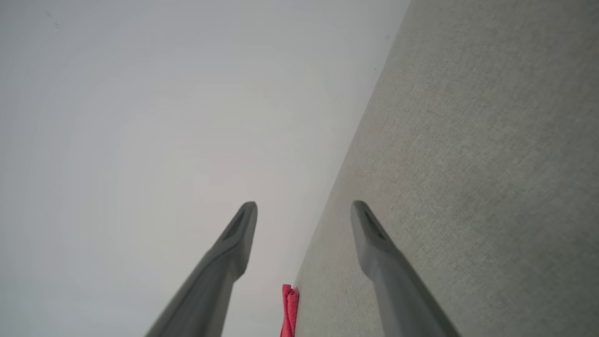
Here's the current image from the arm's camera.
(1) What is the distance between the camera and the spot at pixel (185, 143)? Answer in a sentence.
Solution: It's 550 mm away.
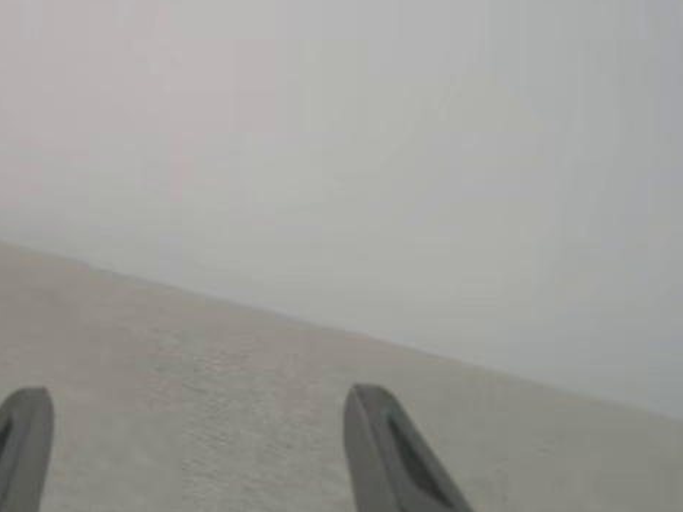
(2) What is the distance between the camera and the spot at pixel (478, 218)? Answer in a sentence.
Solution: It's 516 mm away.
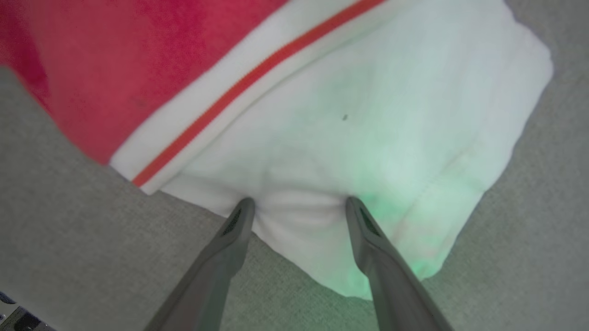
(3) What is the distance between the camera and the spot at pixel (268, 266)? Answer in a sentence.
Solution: It's 110 mm away.
